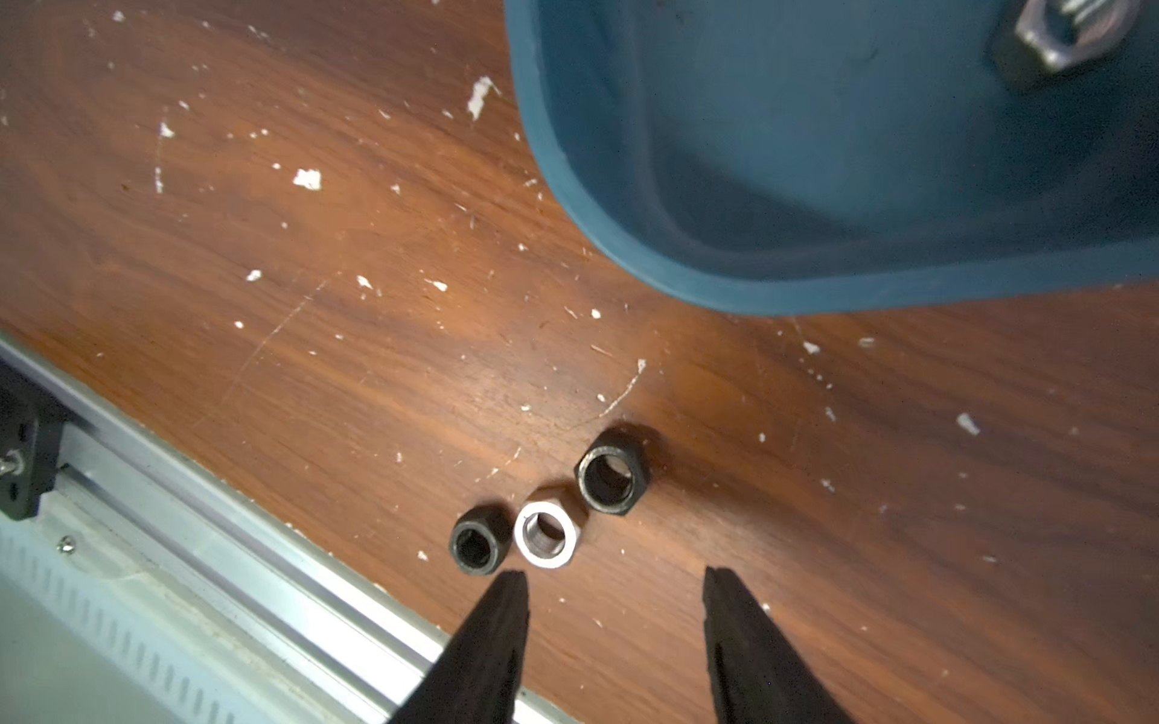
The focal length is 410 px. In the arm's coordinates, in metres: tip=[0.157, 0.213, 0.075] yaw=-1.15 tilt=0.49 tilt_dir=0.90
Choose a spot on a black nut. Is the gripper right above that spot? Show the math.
Black nut: pixel (480, 534)
Going straight down, the gripper lands at: (650, 509)
Offset right in the image: about -0.070 m
Offset up in the image: about -0.016 m
Image right, in the arm's axes = (cos(yaw), sin(yaw)) = (cos(-1.15), sin(-1.15)) = (0.408, -0.913)
Image up, in the arm's axes = (-sin(yaw), cos(yaw)) = (0.913, 0.408)
Move = offset right * image right + offset up * image up = -0.070 * (0.408, -0.913) + (-0.016) * (0.913, 0.408) = (-0.043, 0.057) m
New position = tip + move = (0.157, 0.213) + (-0.043, 0.057) = (0.114, 0.270) m
Distance to move = sqrt((-0.043)^2 + 0.057^2) = 0.071 m
Lined up (within 0.02 m)? 0.071 >= 0.02, so no
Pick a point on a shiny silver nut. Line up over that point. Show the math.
Shiny silver nut: pixel (553, 516)
Going straight down, the gripper lands at: (650, 509)
Offset right in the image: about -0.038 m
Offset up in the image: about -0.006 m
Image right, in the arm's axes = (cos(yaw), sin(yaw)) = (cos(-1.15), sin(-1.15)) = (0.408, -0.913)
Image up, in the arm's axes = (-sin(yaw), cos(yaw)) = (0.913, 0.408)
Move = offset right * image right + offset up * image up = -0.038 * (0.408, -0.913) + (-0.006) * (0.913, 0.408) = (-0.021, 0.032) m
New position = tip + move = (0.157, 0.213) + (-0.021, 0.032) = (0.136, 0.245) m
Distance to move = sqrt((-0.021)^2 + 0.032^2) = 0.038 m
Lined up before the move (within 0.02 m)? 0.038 >= 0.02, so no
